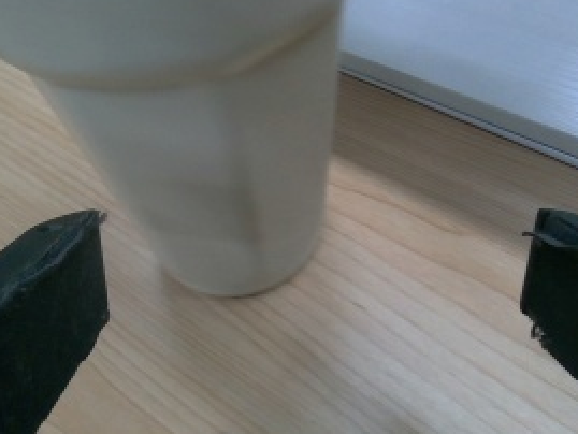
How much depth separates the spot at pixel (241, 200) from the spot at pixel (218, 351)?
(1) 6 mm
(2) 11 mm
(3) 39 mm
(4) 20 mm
3
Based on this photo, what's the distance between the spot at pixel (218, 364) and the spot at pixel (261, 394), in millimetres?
18 mm.
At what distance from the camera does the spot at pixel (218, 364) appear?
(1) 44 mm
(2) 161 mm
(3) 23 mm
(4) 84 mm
2
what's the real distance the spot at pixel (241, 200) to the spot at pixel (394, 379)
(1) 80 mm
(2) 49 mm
1
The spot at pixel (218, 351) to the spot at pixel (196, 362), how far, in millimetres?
8 mm.
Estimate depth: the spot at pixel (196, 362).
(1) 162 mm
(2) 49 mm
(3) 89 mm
1
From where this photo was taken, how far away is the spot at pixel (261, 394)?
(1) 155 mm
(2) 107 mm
1
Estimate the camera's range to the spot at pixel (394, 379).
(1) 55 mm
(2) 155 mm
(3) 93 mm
2
